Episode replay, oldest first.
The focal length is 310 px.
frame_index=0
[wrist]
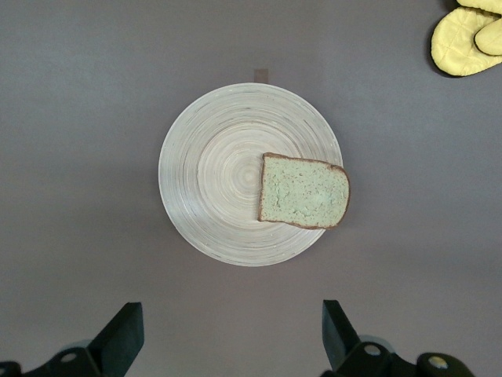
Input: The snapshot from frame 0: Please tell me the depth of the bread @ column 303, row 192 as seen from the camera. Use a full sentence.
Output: The bread @ column 303, row 192 has a depth from the camera of 484 mm.
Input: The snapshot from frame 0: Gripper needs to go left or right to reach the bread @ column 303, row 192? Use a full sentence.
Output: To center on the bread @ column 303, row 192, the arm must translate right.
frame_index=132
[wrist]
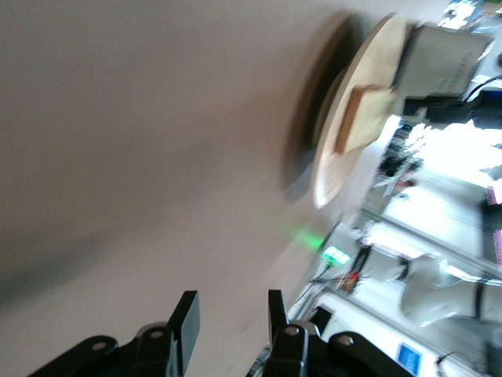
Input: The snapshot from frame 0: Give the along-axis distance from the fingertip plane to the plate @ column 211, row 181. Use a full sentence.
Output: Along the gripper's pointing direction, the plate @ column 211, row 181 lies ahead of the fingertips by 368 mm.
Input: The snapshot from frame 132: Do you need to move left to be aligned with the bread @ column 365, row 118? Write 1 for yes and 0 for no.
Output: 0
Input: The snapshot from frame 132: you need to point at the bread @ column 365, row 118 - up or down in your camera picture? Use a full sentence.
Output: Judging by the wrist camera, the tool tip reaches alignment with the bread @ column 365, row 118 by moving up.
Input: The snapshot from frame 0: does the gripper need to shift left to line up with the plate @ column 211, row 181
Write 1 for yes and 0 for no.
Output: 1
